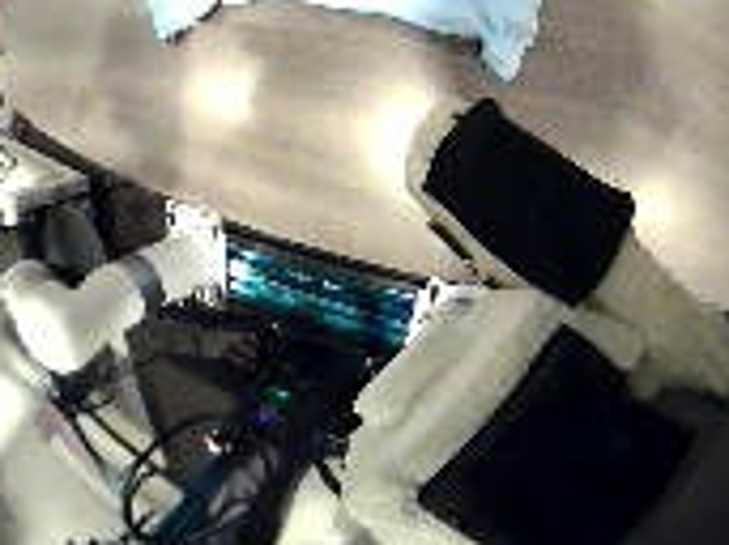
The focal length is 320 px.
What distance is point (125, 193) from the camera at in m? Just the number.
1.519
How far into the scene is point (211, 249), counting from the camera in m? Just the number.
0.514
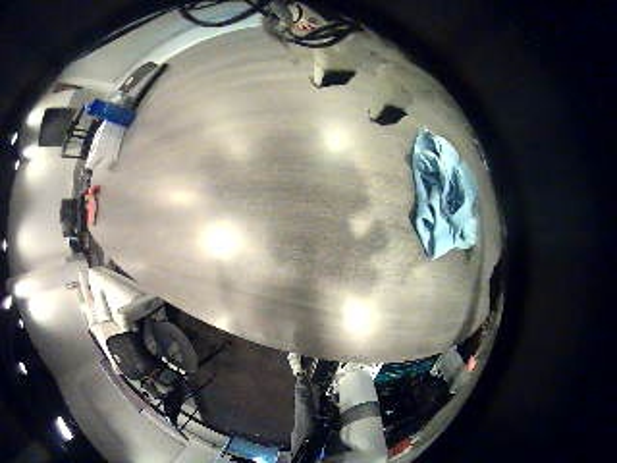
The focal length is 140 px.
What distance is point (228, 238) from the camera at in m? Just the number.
0.234
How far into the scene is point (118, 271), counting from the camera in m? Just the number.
1.649
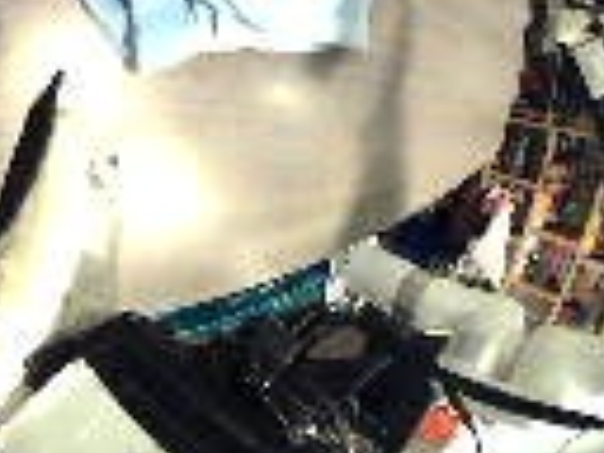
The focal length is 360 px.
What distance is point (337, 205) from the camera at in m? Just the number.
0.436
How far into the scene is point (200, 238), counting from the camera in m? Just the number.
0.312
